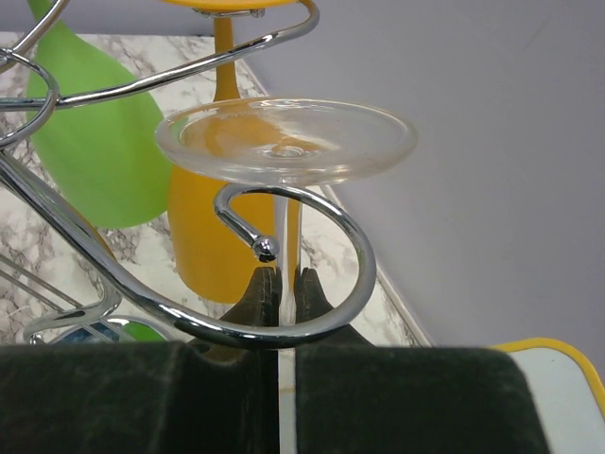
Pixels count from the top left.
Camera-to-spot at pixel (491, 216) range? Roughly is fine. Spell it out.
Thirty-seven centimetres
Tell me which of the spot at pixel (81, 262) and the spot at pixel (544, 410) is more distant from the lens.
The spot at pixel (81, 262)
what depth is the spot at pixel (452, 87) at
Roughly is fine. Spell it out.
Thirty-seven centimetres
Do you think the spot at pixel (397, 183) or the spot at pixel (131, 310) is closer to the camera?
The spot at pixel (131, 310)
